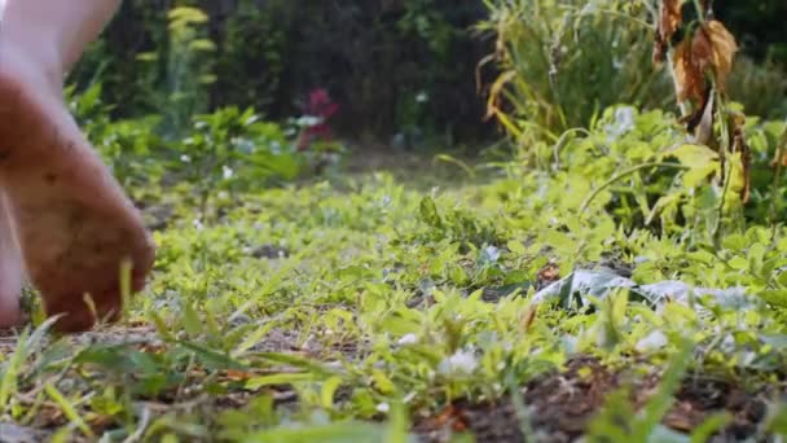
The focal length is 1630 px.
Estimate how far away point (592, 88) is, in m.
3.318
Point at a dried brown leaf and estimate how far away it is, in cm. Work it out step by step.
Position in the image: (721, 51)
Edge pixels: (717, 21), (722, 91)
Size in the image = √((722 - 717)² + (91 - 21)²) = 70 px
Real size ≈ 10.0 cm
Distance = focal length · real size / size in the image = 1630 · 10.0 / 70 = 232.9 cm
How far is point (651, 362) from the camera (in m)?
1.741
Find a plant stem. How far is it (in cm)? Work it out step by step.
Position in the image: (623, 176)
Edge pixels: (580, 206), (687, 166)
Size in the image = √((687 - 580)² + (206 - 166)²) = 114 px
Real size ≈ 17.3 cm
Distance = focal length · real size / size in the image = 1630 · 17.3 / 114 = 247.4 cm
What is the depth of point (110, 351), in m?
1.780
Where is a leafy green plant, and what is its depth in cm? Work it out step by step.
Position in the image: (234, 154)
Edge pixels: (174, 159), (294, 149)
Size in the image = √((294 - 174)² + (159 - 149)²) = 120 px
Real size ≈ 28.4 cm
Distance = focal length · real size / size in the image = 1630 · 28.4 / 120 = 385.8 cm
